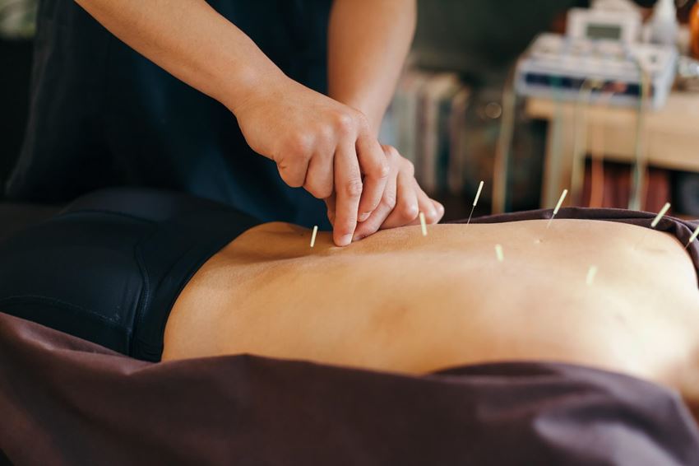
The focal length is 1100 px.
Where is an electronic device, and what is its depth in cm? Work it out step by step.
Position in the image: (598, 61)
Edge pixels: (519, 62), (675, 61)
Size in the image = sqrt((675 - 519)^2 + (62 - 61)^2) = 156 px
True size: about 23.7 cm
Depth = focal length * true size / size in the image = 1100 * 23.7 / 156 = 167.1 cm
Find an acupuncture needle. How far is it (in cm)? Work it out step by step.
Position in the image: (655, 221)
Edge pixels: (636, 248), (669, 203)
Size in the image = sqrt((669 - 636)^2 + (248 - 203)^2) = 56 px
True size: about 4.6 cm
Depth = focal length * true size / size in the image = 1100 * 4.6 / 56 = 90.4 cm
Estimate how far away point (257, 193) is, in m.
1.291
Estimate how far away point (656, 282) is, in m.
0.859
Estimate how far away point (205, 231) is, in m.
1.038
